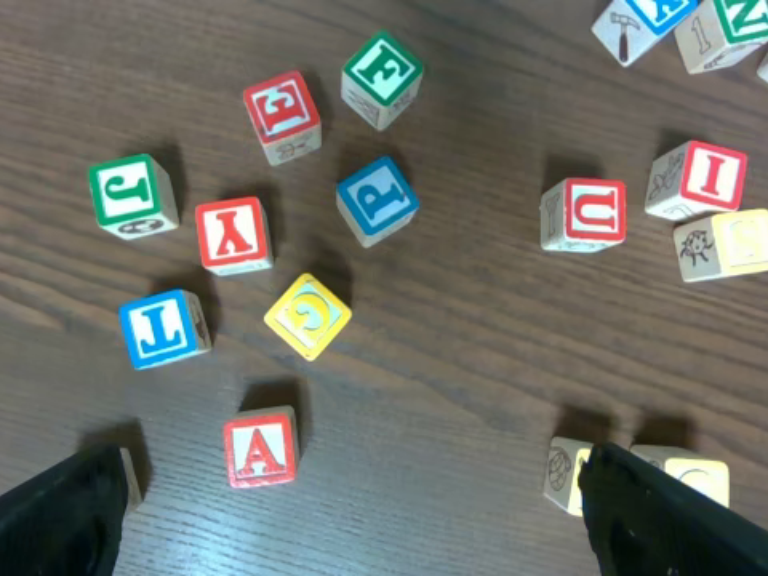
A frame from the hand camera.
**Viewing this photo on a small screen that starts at the top and scrolls down, which of the block located at (383,71) or the yellow cube located at (727,247) comes into view last?**
the yellow cube

**Suppose a grasp at the current spot misses the yellow cube located at (727,247). Seen from the camera, which side of the empty grasp is the yellow cube located at (727,247) on, left or right?**
right

**In the camera image, the block located at (383,71) is absent from which side of the yellow cube located at (727,247): right or left?**
right

